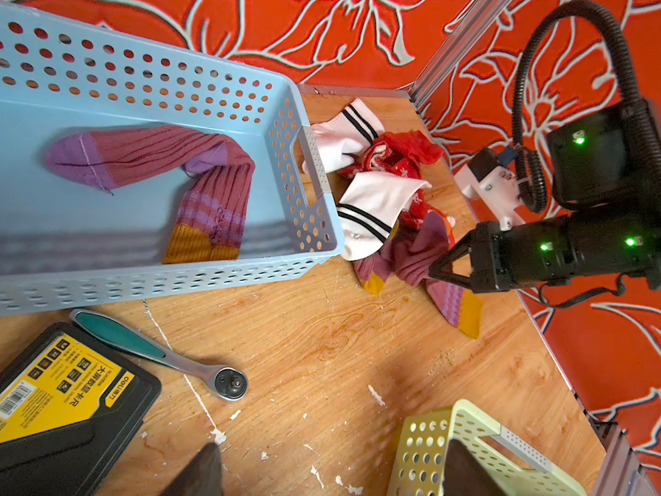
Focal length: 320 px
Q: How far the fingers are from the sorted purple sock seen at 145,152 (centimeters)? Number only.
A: 32.5
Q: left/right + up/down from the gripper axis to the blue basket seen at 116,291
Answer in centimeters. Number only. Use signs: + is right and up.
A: [-16.4, -3.1]
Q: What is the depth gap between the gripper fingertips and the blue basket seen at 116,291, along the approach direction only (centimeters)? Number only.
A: 14.9
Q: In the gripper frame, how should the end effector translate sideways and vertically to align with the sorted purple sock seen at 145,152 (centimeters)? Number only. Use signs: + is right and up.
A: [-18.0, 4.8]
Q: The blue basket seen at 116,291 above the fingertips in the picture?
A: yes
